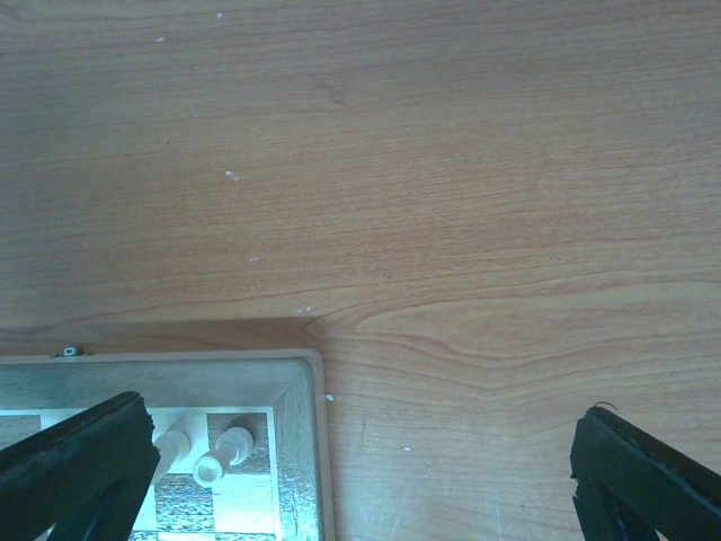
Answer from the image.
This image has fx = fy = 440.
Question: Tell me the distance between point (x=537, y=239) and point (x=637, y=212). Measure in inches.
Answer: Approx. 1.9 inches.

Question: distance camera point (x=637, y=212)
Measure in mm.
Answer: Approx. 210 millimetres.

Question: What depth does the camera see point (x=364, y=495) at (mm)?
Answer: Approx. 231 millimetres.

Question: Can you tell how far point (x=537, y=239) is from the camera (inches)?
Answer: Approx. 8.5 inches.

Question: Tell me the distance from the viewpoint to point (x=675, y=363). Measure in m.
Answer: Approx. 0.209 metres.

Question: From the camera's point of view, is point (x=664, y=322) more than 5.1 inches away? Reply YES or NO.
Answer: YES.

